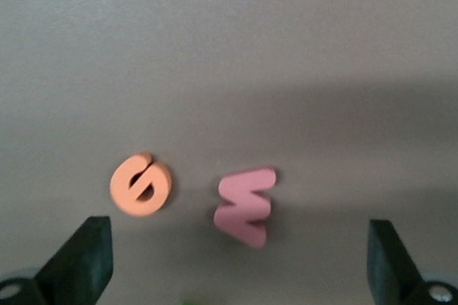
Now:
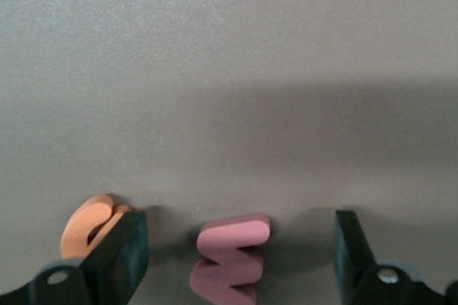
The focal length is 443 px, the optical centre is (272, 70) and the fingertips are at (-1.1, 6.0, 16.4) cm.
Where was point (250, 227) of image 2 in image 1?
[260, 175]
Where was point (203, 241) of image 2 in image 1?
[223, 187]
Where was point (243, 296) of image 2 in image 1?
[256, 229]
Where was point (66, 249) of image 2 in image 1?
[114, 190]
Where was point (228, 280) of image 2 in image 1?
[244, 217]
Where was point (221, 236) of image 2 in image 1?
[237, 183]
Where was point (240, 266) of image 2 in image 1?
[253, 206]
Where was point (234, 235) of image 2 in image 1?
[247, 181]
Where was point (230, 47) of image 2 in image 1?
[241, 34]
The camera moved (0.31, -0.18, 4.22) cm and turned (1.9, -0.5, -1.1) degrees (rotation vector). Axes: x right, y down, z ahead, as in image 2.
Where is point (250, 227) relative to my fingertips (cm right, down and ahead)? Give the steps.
Match in image 1: (260, 175)
Lens distortion: small
Without the rotation = (260, 175) rotated by (-1.9, 0.5, 1.1) degrees = (262, 190)
Shift in y = 190 - 227 = -37 px
Pixels from centre = 190 - 70 = 120 px
Depth = (focal length × move down - pixels from centre × move ahead) / shift = (443 × (-0.18) - 120 × 4.22) / (-37) = (-79.74 - 506.4) / (-37) = -586.14 / (-37) = 15.8 cm
Right of the camera = (x - centre x) × depth / focal length = (250 - 272) × 15.8 / 443 = -0.8 cm
Down from the camera = (y - centre y) × depth / focal length = (227 - 70) × 15.8 / 443 = 5.6 cm
Offset = (right, down, depth) - fingertips = (-0.8, 5.6, 15.8) - (-1.1, 6.0, 16.4) = (0.3, -0.4, -0.6) cm
Would closing now pinch that exact spot? yes
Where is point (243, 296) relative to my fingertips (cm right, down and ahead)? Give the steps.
Match in image 1: (256, 229)
Lens distortion: small
Without the rotation = (256, 229) rotated by (-1.9, 0.5, 1.1) degrees = (256, 245)
Shift in y = 245 - 296 = -51 px
Pixels from centre = 245 - 70 = 175 px
Depth = (focal length × move down - pixels from centre × move ahead) / shift = (443 × (-0.18) - 175 × 4.22) / (-51) = (-79.74 - 738.5) / (-51) = -818.24 / (-51) = 16.0 cm
Right of the camera = (x - centre x) × depth / focal length = (243 - 272) × 16.0 / 443 = -1.0 cm
Down from the camera = (y - centre y) × depth / focal length = (296 - 70) × 16.0 / 443 = 8.2 cm
Offset = (right, down, depth) - fingertips = (-1.0, 8.2, 16.0) - (-1.1, 6.0, 16.4) = (0.1, 2.2, -0.4) cm
Would closing now pinch that exact spot? no
